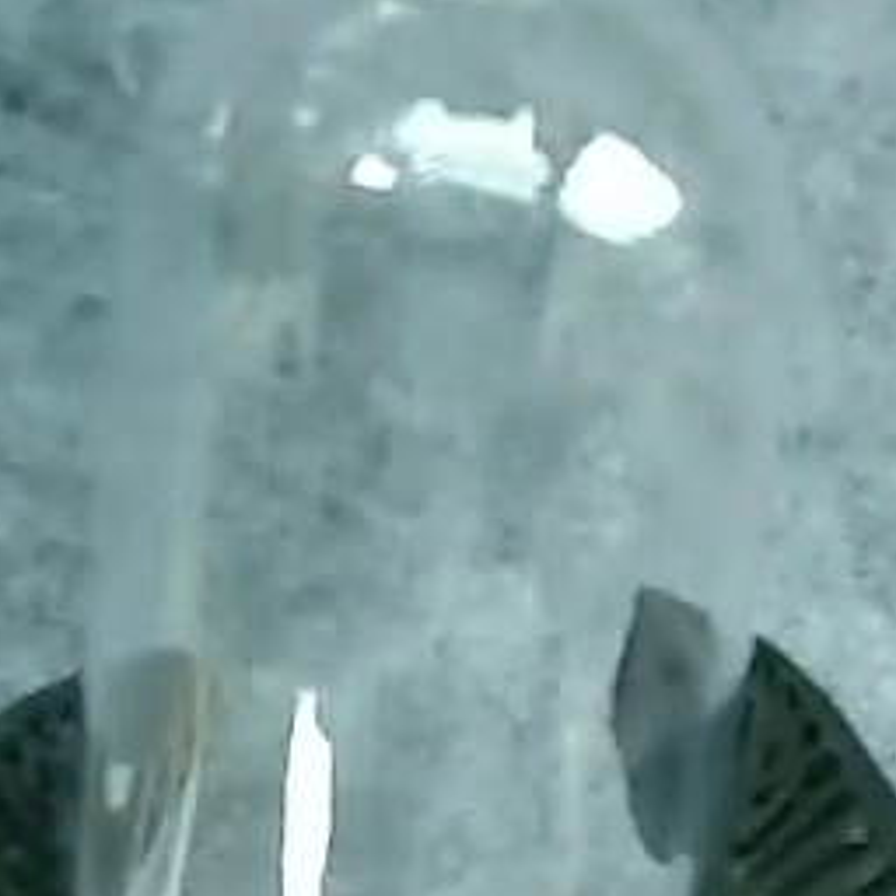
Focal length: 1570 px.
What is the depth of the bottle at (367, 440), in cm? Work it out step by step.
Actual size ≈ 5.2 cm
Endpoints: (103, 418), (765, 475)
Apparent size = √((765 - 103)² + (475 - 418)²) = 664 px
Depth = focal length · actual size / apparent size = 1570 · 5.2 / 664 = 12.3 cm
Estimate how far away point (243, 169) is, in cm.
10.9
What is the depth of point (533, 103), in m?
0.111
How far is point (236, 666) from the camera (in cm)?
11.5
